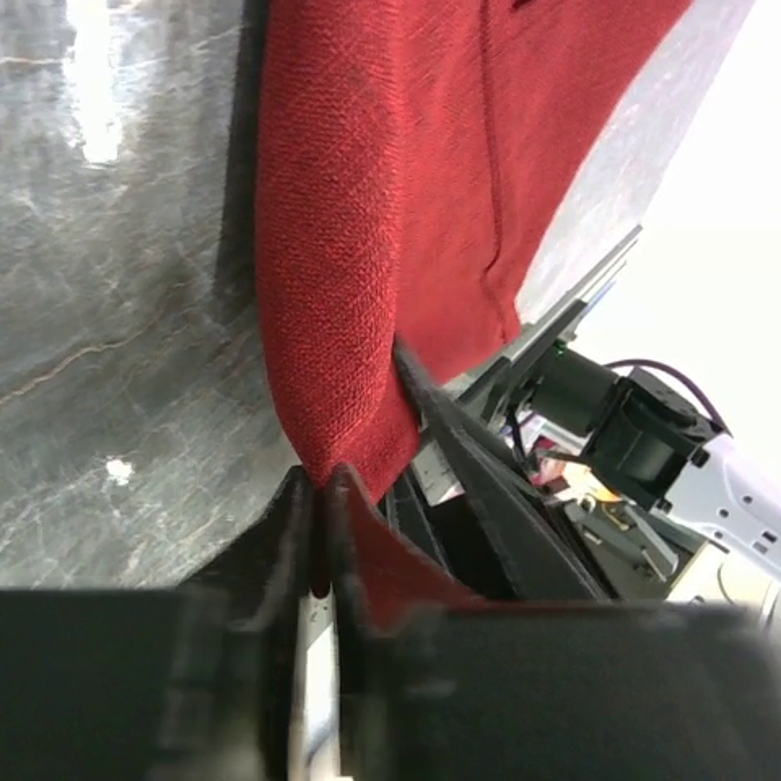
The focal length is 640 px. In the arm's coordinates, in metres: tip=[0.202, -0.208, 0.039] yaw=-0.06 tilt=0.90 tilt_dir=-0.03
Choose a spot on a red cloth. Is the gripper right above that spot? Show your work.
Red cloth: at (431, 129)
Going straight down, the gripper lands at: (212, 401)
Error right in the image ≈ 0.090 m
Error up in the image ≈ 0.038 m
Image right, in the arm's axes = (cos(yaw), sin(yaw)) = (cos(-0.06), sin(-0.06)) = (0.998, -0.060)
Image up, in the arm's axes = (-sin(yaw), cos(yaw)) = (0.060, 0.998)
Move = error right × image right + error up × image up = 0.090 × (0.998, -0.060) + 0.038 × (0.060, 0.998) = (0.092, 0.033) m
Goal = tip + move = (0.202, -0.208) + (0.092, 0.033) = (0.294, -0.175) m
Distance to move = √(0.092² + 0.033²) = 0.098 m
Lined up (within 0.02 m)? 0.098 ≥ 0.02, so no
